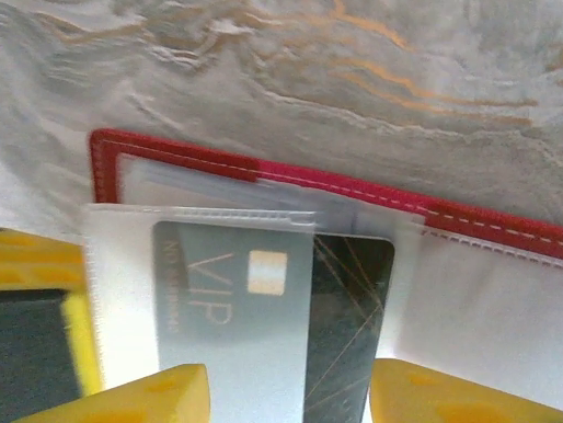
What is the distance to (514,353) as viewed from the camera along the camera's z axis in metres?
0.096

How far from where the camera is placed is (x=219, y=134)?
0.115m

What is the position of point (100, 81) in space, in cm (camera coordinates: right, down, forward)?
(-5.4, -3.9, 12.8)

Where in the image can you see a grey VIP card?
(233,307)

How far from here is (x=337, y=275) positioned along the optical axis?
0.100 meters

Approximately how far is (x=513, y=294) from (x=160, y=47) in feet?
0.349

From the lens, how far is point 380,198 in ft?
0.321

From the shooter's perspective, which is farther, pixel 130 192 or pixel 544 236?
pixel 130 192

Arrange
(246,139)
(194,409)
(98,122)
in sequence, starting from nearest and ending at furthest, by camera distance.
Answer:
(194,409)
(246,139)
(98,122)

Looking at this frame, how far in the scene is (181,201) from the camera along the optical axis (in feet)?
0.415

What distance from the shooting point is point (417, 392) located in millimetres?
73

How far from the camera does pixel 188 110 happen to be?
0.384 ft

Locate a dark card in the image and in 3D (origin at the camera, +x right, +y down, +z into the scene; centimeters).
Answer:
(345, 307), at (1.5, 2.3, 10.2)

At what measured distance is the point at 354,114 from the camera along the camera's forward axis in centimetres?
9.7

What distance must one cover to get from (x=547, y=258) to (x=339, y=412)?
0.064 meters

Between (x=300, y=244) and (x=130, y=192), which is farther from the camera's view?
(x=130, y=192)

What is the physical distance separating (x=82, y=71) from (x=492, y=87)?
0.373 ft

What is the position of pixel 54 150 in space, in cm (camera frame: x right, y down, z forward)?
(-7.8, -2.1, 14.7)

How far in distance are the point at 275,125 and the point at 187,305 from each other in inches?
2.00
